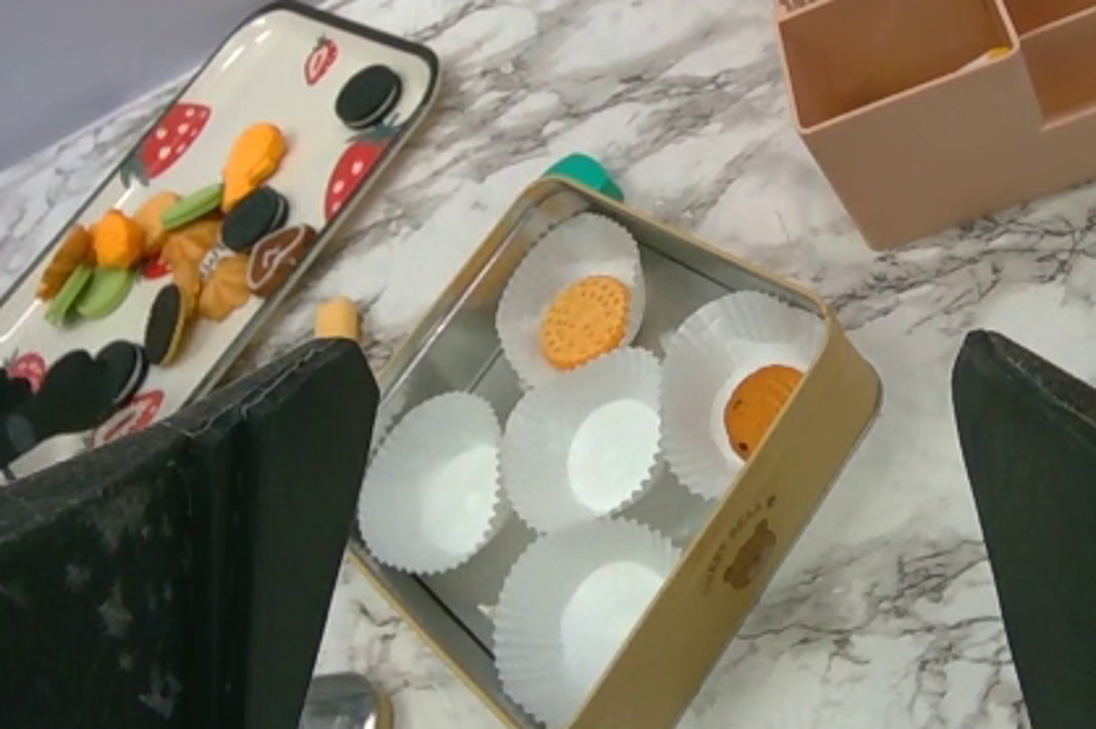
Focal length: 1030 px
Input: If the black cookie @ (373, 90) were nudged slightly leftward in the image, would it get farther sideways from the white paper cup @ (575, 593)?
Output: yes
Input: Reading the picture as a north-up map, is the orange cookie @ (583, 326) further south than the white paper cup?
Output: no
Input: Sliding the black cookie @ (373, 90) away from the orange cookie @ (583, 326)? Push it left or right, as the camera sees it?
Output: left
